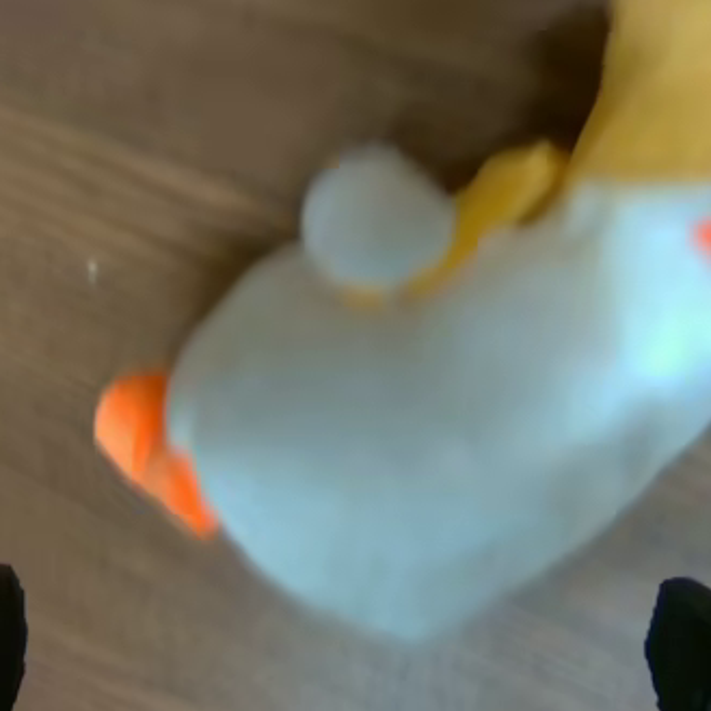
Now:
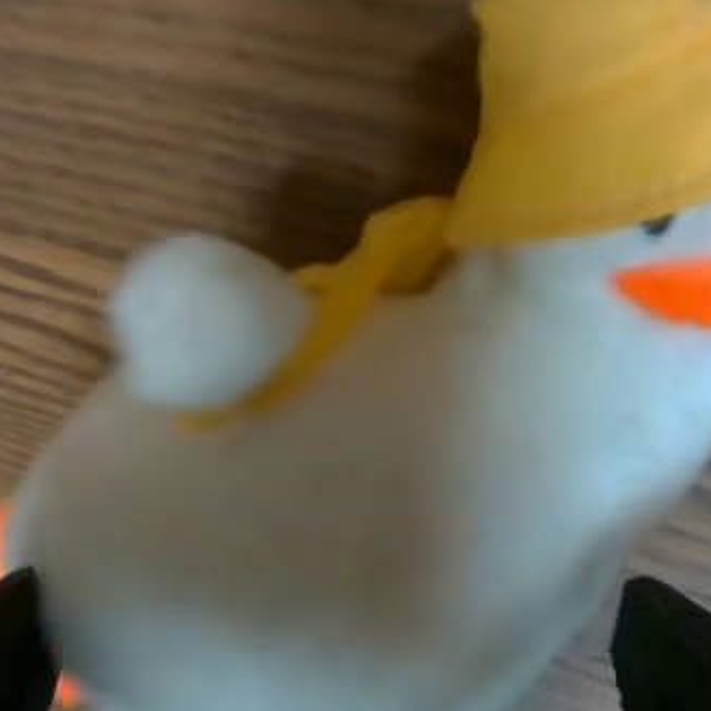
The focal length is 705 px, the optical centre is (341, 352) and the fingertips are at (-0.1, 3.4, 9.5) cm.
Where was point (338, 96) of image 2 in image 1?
[457, 53]
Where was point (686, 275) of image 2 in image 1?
out of view
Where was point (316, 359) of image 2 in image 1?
[452, 265]
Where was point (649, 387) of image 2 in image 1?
[709, 317]
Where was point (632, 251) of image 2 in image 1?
out of view
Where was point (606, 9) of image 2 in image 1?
out of view
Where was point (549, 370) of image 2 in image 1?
[636, 297]
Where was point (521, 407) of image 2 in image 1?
[611, 323]
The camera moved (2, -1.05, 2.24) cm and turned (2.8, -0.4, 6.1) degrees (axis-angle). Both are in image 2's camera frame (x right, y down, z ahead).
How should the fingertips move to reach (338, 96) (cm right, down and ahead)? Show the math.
Match in image 1: (457, 53)
Lens distortion: small
Without the rotation = (457, 53) rotated by (-2.8, 0.4, -6.1) degrees = (430, 82)
Shift in x = 430 - 338 = 92 px
Pixels from centre = 430 - 341 = 89 px
Depth = (focal length * move right - pixels from centre * move ahead) / shift = (705 * 2 - 89 * 2.24) / 92 = (1410 - 199.36) / 92 = 1210.64 / 92 = 13.2 cm
Right of the camera = (x - centre x) * depth / focal length = (338 - 341) * 13.2 / 705 = -0.1 cm
Down from the camera = (y - centre y) * depth / focal length = (96 - 352) * 13.2 / 705 = -4.8 cm
From the fingertips = (right, down, depth) - fingertips = (-0.1, -4.8, 13.2) - (-0.1, 3.4, 9.5) = (0.0, -8.2, 3.7) cm
Between the fingers? no
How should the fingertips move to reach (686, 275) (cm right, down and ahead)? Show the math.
Match in image 1: out of view, so can't triangulate
Depth by eye ~ 8.0 cm
Right of the camera = (x - centre x) * depth / focal length = (686 - 341) * 8.0 / 705 = 3.9 cm
Down from the camera = (y - centre y) * depth / focal length = (275 - 352) * 8.0 / 705 = -0.9 cm
From the fingertips = (right, down, depth) - fingertips = (3.9, -0.9, 8.0) - (-0.1, 3.4, 9.5) = (4.0, -4.3, -1.5) cm
Between the fingers? no
